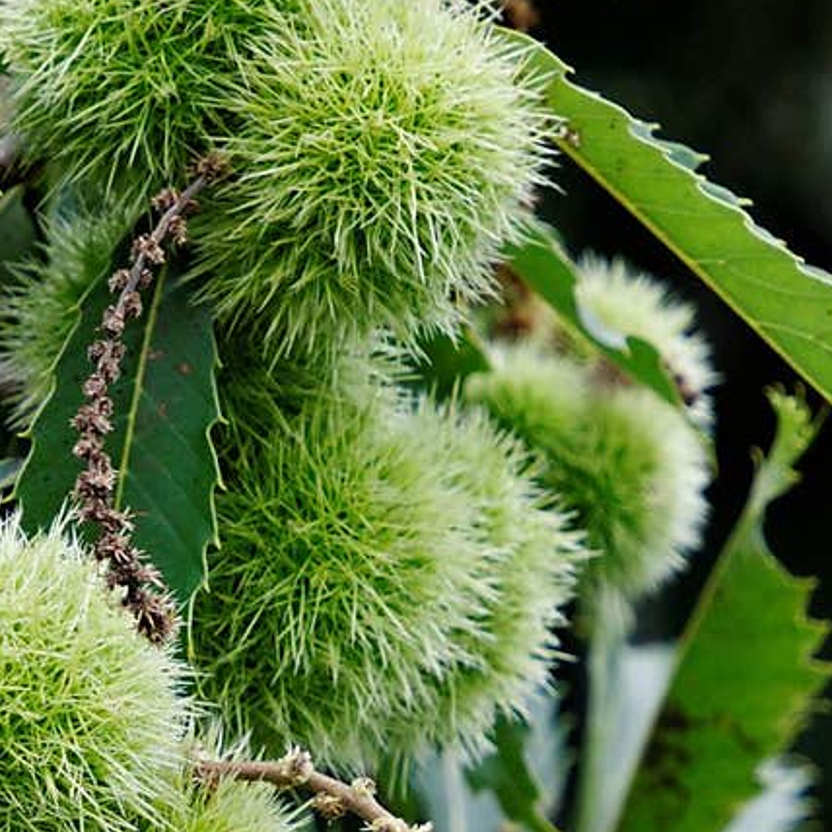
Input: What's the range from the camera to the brown branch near (x=104, y=393) in mm? Reply in plain English.
Output: 613 mm, roughly.
Input: Could you estimate how far the surface at (x=236, y=277) is from the camera in mm? Reply in plain English.
Output: 637 mm or so.
Input: depth of the surface at (x=253, y=4)
(in mm) Reply in plain English.
Output: I'd say 623 mm.
Input: Check whether the distance from the camera to the surface at (x=212, y=547) is below 400 mm.
Output: nope
